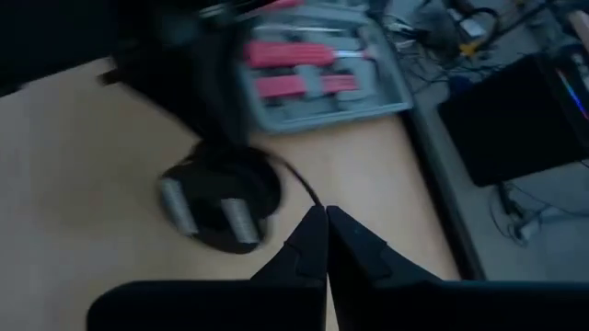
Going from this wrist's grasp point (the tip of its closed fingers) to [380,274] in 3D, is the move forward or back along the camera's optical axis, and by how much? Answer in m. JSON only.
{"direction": "back", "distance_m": 0.050}

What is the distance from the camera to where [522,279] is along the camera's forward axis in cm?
189.0

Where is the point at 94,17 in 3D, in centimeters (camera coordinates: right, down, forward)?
(-5.4, -4.0, 8.0)

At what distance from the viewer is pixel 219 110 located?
14.7 cm

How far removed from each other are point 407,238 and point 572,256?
3030 millimetres

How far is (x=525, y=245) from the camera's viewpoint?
2045 millimetres

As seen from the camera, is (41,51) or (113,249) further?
(113,249)

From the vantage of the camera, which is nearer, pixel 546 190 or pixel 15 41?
pixel 15 41

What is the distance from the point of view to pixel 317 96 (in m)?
0.28

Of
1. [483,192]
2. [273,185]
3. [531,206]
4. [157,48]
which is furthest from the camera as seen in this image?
[531,206]

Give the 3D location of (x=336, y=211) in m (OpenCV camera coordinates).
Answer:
(0.014, 0.015, 0.100)

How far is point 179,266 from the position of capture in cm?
19.1

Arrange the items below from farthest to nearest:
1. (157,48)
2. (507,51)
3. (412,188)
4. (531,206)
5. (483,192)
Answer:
(507,51) > (531,206) > (483,192) > (412,188) > (157,48)

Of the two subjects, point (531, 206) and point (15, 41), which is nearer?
point (15, 41)

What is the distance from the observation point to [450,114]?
6.032 feet

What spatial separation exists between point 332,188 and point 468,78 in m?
2.32

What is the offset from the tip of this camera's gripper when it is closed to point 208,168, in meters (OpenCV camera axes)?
(-0.056, -0.018, 0.046)

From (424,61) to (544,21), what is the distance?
1835 millimetres

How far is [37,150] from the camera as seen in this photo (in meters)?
0.17

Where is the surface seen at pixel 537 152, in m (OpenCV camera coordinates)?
(1.288, -0.082, 1.580)

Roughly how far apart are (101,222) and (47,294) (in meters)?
0.04

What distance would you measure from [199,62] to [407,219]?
10.40 inches

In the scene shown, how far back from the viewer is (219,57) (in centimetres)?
14.2

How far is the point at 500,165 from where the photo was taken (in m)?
1.74

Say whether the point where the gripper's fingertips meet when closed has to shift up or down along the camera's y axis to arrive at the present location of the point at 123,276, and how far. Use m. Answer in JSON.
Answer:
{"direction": "down", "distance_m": 0.045}

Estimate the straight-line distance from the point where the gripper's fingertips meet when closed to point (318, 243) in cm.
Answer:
3.5

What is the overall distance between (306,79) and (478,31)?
2.54 m
